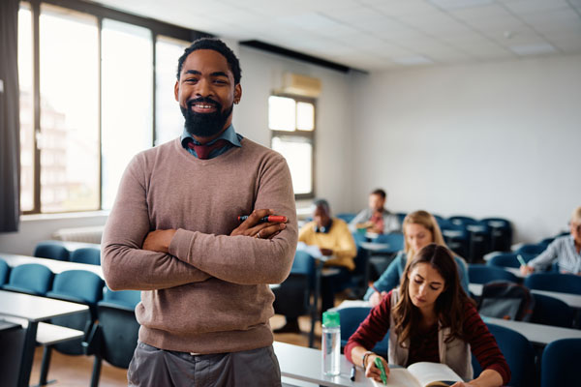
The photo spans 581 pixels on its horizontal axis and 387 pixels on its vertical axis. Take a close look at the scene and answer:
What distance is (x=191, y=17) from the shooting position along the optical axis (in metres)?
6.80

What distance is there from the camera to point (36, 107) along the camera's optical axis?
18.9ft

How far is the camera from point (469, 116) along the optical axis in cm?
990

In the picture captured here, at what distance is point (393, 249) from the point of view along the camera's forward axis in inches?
246

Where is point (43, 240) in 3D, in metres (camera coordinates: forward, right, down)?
(5.75, -2.63, 0.50)

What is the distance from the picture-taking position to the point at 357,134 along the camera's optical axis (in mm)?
11164

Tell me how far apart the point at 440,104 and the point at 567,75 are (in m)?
2.17

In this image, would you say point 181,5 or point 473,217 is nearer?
point 181,5

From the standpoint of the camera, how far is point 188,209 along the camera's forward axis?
1322 mm

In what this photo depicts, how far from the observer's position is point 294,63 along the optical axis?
366 inches

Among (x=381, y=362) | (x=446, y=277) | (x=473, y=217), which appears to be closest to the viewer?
(x=381, y=362)

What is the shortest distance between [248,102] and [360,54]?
2264 mm

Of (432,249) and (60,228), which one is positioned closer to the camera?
(432,249)

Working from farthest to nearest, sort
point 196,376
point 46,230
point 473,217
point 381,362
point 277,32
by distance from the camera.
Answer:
point 473,217
point 277,32
point 46,230
point 381,362
point 196,376

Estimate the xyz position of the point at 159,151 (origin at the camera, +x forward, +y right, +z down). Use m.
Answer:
(1.41, -0.34, -0.11)

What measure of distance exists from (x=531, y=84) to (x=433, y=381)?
879 cm

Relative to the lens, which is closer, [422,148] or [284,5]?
[284,5]

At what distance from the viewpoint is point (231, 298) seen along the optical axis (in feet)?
4.23

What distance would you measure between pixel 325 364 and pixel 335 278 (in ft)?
11.0

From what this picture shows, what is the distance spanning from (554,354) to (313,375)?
108cm

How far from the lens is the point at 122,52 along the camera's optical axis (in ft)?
22.0

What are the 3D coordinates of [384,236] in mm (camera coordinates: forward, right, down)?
(6484, 1134, 517)

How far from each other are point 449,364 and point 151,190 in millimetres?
1513
